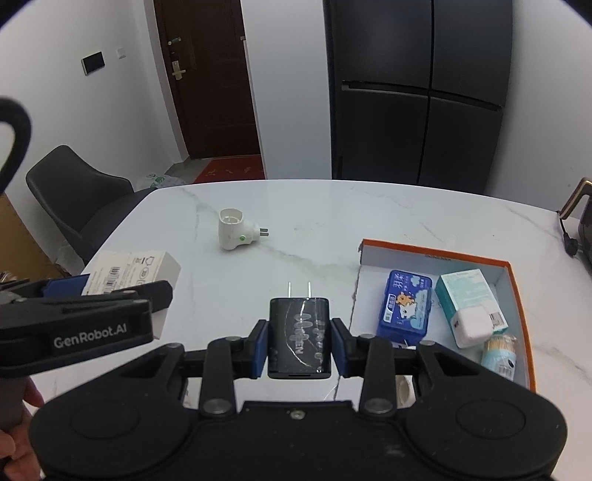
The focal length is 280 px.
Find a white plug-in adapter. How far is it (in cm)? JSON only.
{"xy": [233, 229], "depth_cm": 40.9}
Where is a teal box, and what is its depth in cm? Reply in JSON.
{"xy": [467, 289], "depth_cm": 31.1}
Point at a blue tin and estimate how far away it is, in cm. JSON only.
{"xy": [404, 303], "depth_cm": 30.7}
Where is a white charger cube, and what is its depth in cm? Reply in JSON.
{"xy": [471, 328], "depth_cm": 24.7}
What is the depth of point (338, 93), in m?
1.051
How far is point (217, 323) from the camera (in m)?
0.350
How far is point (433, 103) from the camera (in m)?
0.978
